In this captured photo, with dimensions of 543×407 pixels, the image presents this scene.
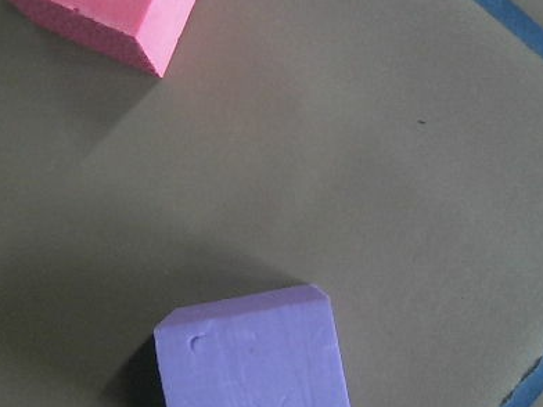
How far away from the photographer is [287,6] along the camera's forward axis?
0.913 feet

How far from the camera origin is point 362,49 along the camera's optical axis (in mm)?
278

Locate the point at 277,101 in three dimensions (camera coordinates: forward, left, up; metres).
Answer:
(0.276, -0.003, 0.043)

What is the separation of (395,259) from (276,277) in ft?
0.17

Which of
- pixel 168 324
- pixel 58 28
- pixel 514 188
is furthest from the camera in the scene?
pixel 514 188

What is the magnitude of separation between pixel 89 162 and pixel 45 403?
10.4 cm

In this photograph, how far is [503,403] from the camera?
27.3 centimetres

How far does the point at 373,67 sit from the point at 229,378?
0.15 metres

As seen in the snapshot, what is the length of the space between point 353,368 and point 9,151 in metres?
0.17

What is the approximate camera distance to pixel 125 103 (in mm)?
274

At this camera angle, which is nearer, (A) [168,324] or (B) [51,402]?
(A) [168,324]

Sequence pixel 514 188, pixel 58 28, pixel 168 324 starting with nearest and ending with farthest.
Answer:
pixel 168 324 < pixel 58 28 < pixel 514 188

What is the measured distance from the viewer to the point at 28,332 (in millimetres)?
269

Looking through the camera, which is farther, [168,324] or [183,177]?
[183,177]

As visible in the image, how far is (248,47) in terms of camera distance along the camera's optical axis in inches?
10.90

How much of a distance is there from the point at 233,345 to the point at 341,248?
0.08m

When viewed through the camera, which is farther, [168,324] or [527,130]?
[527,130]

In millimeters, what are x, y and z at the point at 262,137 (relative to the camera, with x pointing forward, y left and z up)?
(275, 4, 28)

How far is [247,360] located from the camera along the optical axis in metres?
0.21

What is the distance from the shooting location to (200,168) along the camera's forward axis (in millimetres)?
274

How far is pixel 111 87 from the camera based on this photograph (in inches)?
10.81

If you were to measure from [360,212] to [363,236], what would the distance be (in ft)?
0.03

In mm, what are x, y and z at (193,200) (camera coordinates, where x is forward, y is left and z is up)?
(273, 33, 1)
